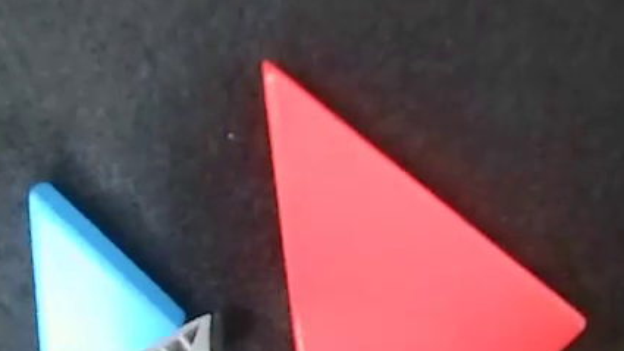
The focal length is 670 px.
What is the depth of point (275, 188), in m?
0.113
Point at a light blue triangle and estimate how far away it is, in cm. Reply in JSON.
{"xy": [90, 303], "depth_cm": 11.5}
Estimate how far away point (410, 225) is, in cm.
10.9
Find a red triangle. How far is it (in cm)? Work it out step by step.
Location: (397, 316)
Opposite edges: (289, 314), (544, 283)
Size in pixels = √((544 - 289)² + (314 - 283)²) = 257 px
Real size ≈ 4.3 cm
Distance = focal length × real size / size in pixels = 670 × 4.3 / 257 = 11.2 cm
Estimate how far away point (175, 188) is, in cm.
11.4
